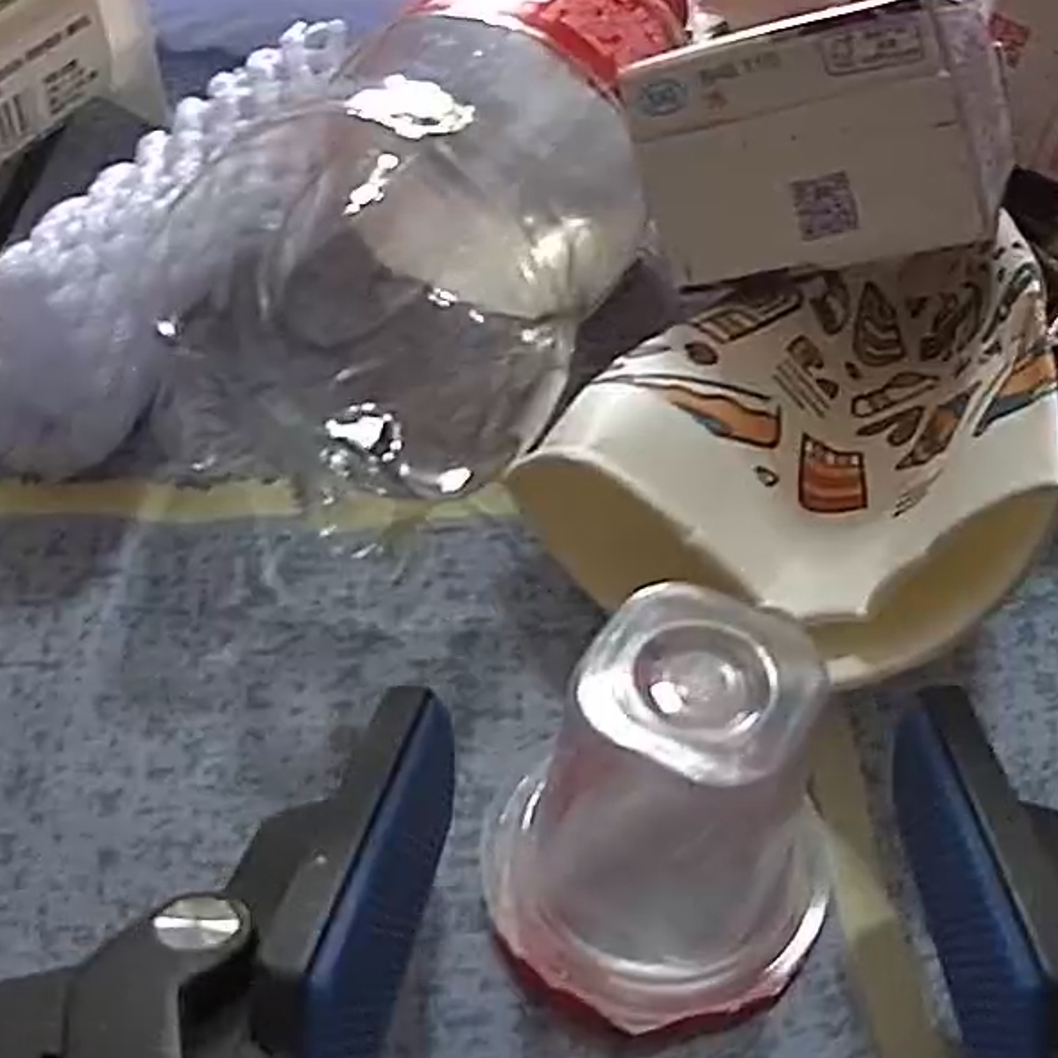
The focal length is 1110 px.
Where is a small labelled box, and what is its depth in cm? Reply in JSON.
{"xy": [838, 136], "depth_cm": 15.4}
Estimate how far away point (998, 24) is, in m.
0.207
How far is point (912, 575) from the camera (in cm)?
13.3
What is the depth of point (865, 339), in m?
0.176
